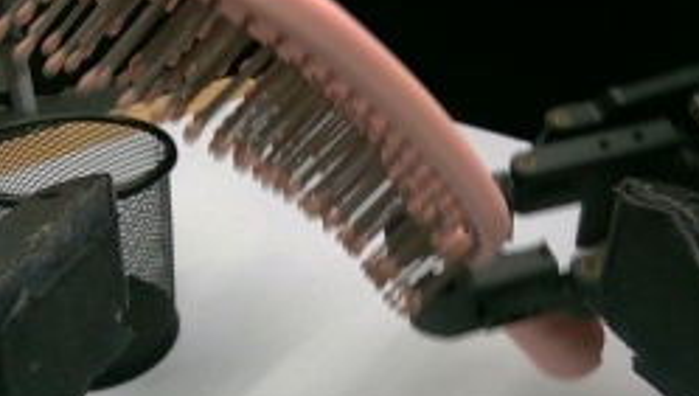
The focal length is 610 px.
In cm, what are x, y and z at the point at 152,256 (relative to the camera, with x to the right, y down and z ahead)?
(-8.7, 2.6, 26.3)

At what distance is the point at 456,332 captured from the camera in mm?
175

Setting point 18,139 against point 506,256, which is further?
point 18,139

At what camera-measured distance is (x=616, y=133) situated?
0.19 meters

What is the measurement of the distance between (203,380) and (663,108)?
217mm

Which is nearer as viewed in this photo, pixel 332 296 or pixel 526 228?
pixel 332 296

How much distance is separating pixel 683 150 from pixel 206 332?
226 millimetres

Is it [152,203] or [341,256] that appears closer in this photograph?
[152,203]

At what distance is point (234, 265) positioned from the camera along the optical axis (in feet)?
1.19

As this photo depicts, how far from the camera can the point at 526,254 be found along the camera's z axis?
0.17 meters

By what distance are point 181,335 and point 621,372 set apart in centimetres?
22.5

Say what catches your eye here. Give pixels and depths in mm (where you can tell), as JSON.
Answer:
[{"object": "bristles", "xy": [290, 94]}, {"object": "cup", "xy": [152, 234], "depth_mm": 259}]

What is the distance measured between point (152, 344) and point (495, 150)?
1.203 ft

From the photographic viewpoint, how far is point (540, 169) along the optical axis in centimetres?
19.1

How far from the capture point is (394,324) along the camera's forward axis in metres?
0.33

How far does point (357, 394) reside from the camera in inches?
10.96

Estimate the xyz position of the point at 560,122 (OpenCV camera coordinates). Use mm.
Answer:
(68, -24, 202)

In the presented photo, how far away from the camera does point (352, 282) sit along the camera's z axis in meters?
0.36
